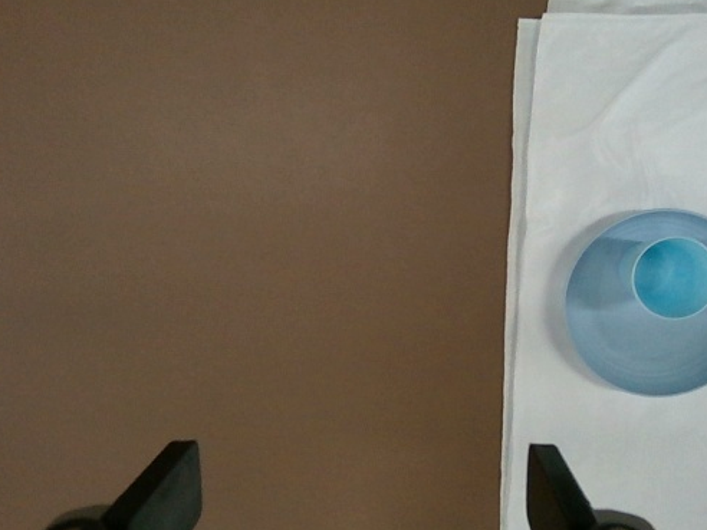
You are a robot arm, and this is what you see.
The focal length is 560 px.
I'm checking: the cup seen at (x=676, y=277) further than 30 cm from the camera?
Yes

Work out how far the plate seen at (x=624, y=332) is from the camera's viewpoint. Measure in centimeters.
It's 56.9 cm away.

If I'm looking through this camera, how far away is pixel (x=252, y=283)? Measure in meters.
Roughly 0.647 m.

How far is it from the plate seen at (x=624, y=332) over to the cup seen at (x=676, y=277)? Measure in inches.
Just about 3.0 in.

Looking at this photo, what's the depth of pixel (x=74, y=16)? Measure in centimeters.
About 64.0 cm.

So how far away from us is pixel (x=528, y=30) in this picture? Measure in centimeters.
Roughly 55.6 cm from the viewpoint.

